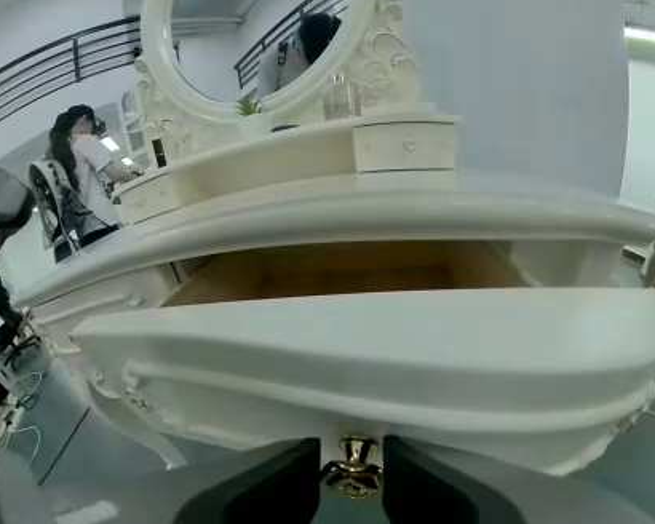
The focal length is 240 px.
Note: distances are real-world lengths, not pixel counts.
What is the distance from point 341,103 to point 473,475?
20.38 inches

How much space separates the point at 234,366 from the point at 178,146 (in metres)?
0.654

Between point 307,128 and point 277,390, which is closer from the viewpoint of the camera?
point 277,390

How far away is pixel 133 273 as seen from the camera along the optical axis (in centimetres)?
23.3

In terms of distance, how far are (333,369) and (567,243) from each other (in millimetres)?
224

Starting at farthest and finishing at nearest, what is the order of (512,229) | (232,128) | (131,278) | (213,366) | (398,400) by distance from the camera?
(232,128)
(131,278)
(512,229)
(213,366)
(398,400)

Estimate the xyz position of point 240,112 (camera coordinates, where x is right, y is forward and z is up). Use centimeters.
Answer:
(-17.2, 45.6, 30.0)

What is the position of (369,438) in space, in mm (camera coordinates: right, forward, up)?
(17, 85, -76)

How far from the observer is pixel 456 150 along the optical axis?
15.24 inches

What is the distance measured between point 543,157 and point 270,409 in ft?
2.279

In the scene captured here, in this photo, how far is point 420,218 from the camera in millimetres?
142

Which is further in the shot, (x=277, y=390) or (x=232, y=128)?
(x=232, y=128)

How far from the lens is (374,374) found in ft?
0.262

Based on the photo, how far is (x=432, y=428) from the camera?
2.92 inches

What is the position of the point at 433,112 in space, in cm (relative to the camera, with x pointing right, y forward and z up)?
(16.4, 35.8, 25.0)

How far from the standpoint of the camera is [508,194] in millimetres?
129

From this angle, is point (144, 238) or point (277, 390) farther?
point (144, 238)

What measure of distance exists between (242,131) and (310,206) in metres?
0.408

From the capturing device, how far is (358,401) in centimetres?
8.4

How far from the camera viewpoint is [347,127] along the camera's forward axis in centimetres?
39.6

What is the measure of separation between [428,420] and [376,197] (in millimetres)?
125

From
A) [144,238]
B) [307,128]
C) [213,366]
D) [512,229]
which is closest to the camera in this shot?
[213,366]

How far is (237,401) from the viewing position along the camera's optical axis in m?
0.105
